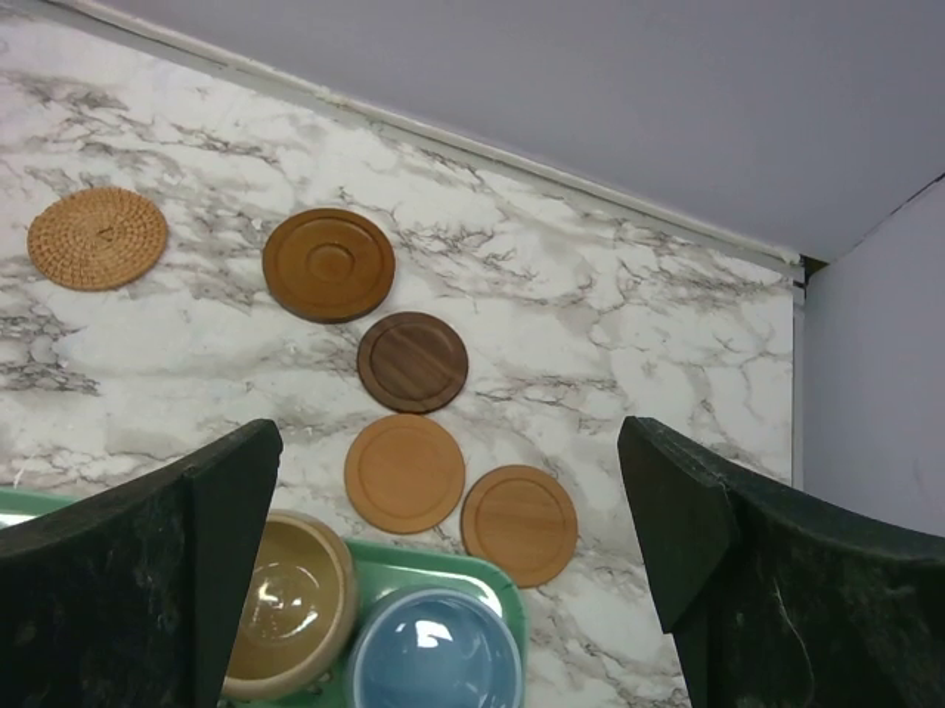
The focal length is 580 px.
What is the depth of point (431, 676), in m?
0.35
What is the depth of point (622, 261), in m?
0.57
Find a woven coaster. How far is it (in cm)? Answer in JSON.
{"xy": [99, 236], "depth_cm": 46.3}
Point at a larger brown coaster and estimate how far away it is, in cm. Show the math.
Position in the image: (327, 257)
Edge pixels: (263, 265), (394, 265)
Size in pixels = 394 - 263 = 131 px
Actual size ≈ 10.8 cm
Distance = focal length * actual size / size in pixels = 580 * 10.8 / 131 = 47.8 cm
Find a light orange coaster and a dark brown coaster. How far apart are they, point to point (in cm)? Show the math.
Light orange coaster: pixel (520, 516), depth ≈ 43.7 cm
Dark brown coaster: pixel (411, 354), depth ≈ 47.4 cm
Difference in the image plane ≈ 15.0 cm
Depth difference = 47.4 - 43.7 = 3.7 cm
Total distance = sqrt(difference in the image plane^2 + depth difference^2) = sqrt(15.0^2 + 3.7^2) = 15.4 cm
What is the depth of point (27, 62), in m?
0.52
